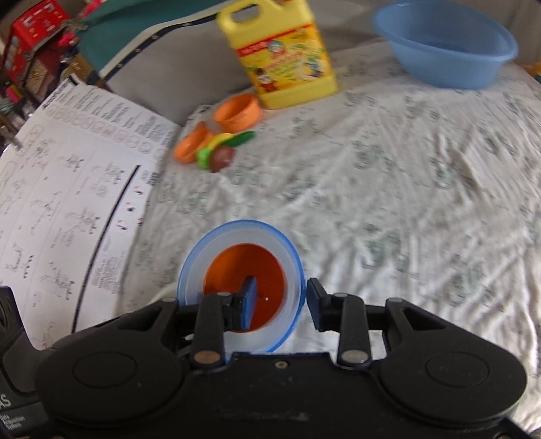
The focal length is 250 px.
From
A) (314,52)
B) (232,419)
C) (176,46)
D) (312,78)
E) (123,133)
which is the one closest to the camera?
(232,419)

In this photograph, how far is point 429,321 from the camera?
0.232 ft

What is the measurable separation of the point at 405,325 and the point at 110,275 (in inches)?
20.36

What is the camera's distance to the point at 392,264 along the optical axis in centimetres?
22.7

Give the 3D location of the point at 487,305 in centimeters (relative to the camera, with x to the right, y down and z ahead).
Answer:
(18.9, 7.5, 16.2)

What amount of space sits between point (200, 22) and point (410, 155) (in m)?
0.542

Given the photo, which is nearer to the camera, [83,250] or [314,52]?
[314,52]

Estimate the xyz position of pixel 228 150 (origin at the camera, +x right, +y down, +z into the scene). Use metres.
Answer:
(-0.089, -0.125, 0.415)

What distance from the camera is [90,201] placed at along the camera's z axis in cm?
44.2

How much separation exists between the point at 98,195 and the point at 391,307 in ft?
1.947

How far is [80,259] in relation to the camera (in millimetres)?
390

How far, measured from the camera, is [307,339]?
0.730ft

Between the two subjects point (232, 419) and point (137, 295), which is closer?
point (232, 419)

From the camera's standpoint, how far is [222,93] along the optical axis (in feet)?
1.907

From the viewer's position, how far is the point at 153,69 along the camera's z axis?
20.69 inches

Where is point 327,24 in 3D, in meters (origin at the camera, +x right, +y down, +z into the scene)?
(0.099, -0.422, 0.404)

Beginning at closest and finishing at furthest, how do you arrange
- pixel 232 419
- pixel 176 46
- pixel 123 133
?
pixel 232 419, pixel 176 46, pixel 123 133

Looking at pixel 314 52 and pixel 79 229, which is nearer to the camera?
pixel 314 52

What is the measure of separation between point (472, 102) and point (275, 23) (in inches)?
13.09

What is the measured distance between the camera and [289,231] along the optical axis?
11.66 inches

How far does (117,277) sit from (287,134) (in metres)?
0.423

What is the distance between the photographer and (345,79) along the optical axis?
41.8 cm

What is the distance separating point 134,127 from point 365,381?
74.5 centimetres
